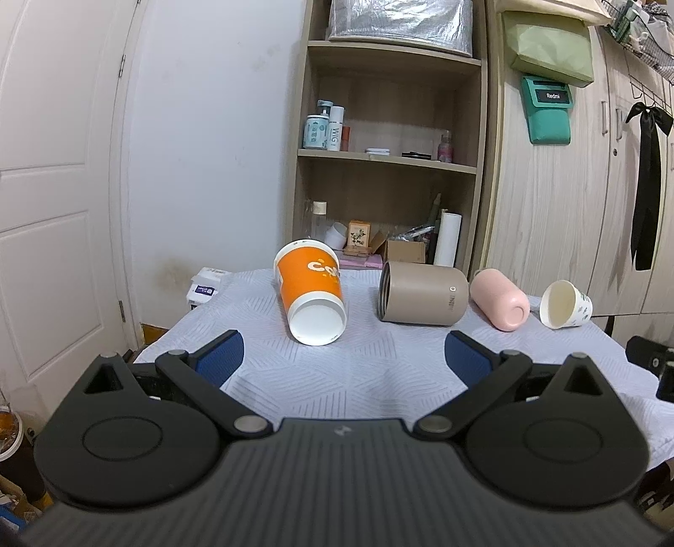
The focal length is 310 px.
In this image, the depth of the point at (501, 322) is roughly 0.362 m.
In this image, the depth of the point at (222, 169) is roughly 1.109 m.
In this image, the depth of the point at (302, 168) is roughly 0.821 m.
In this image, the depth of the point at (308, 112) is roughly 0.773 m.
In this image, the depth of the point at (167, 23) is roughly 0.930 m.
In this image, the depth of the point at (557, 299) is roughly 0.381 m.
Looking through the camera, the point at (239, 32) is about 0.959 m away.
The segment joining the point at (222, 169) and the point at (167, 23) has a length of 0.790 m.
